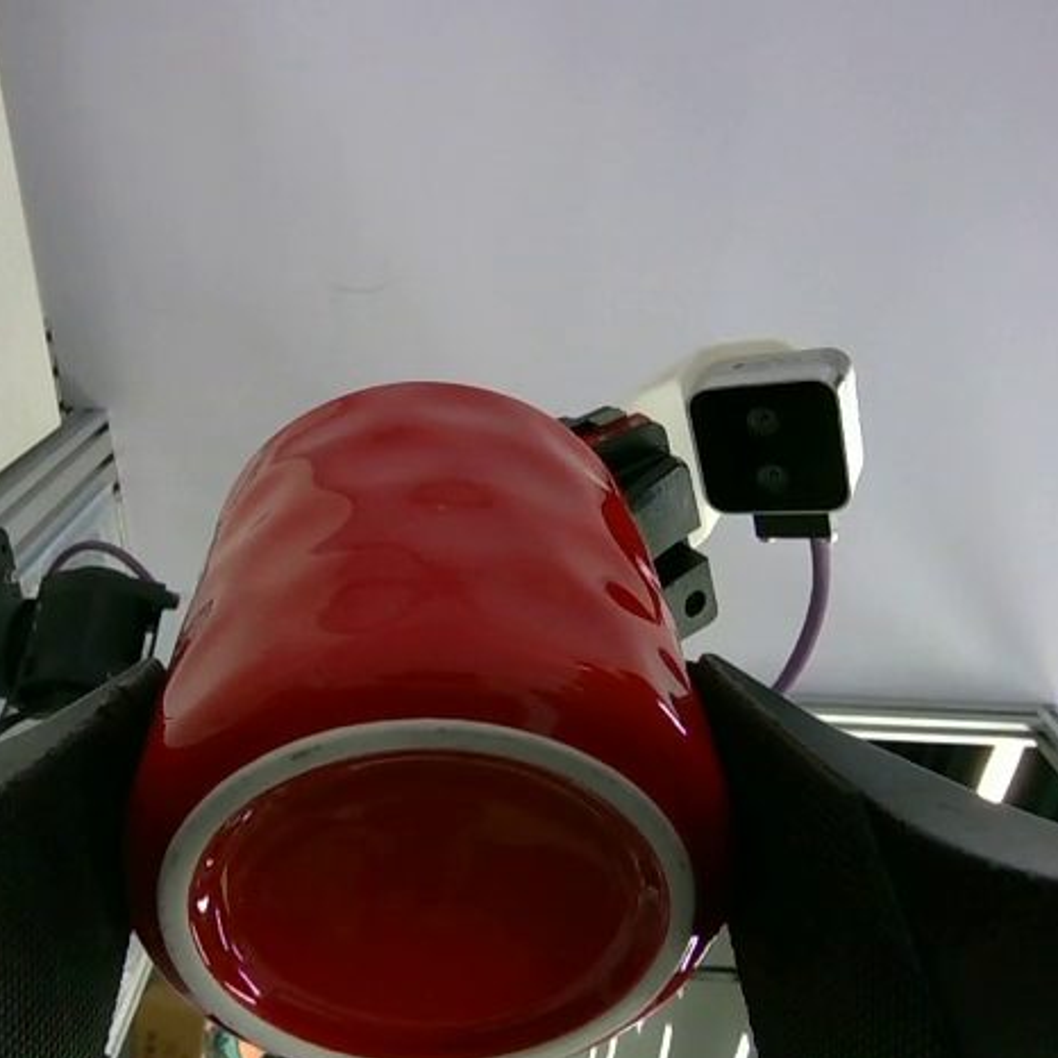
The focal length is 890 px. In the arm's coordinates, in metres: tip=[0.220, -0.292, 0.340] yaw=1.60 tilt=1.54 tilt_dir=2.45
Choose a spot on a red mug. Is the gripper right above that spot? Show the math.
Red mug: pixel (432, 679)
Where the gripper would land: left of the image
Error right in the image: about -0.055 m (measured parallel to the ground, though from here the point appears right of the landing spot)
Error up in the image: about 0.007 m
Image right, in the arm's axes = (cos(yaw), sin(yaw)) = (cos(1.60), sin(1.60)) = (-0.029, 1.000)
Image up, in the arm's axes = (-sin(yaw), cos(yaw)) = (-1.000, -0.029)
Move = error right * image right + error up * image up = -0.055 * (-0.029, 1.000) + 0.007 * (-1.000, -0.029) = (-0.005, -0.055) m
Target = tip + move = (0.220, -0.292) + (-0.005, -0.055) = (0.215, -0.347) m
Length of the move = sqrt((-0.005)^2 + (-0.055)^2) = 0.055 m
Lined up (within 0.02 m)? 0.055 >= 0.02, so no
